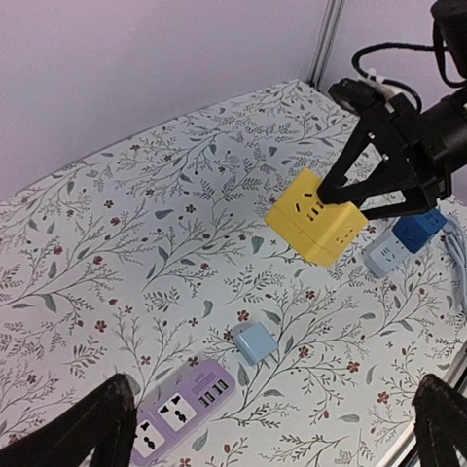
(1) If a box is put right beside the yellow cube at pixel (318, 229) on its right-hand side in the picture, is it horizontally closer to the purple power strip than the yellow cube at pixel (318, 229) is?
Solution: no
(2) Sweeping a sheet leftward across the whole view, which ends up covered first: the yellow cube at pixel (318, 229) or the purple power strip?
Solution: the yellow cube
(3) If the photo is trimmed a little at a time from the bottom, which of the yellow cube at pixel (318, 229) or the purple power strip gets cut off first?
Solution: the purple power strip
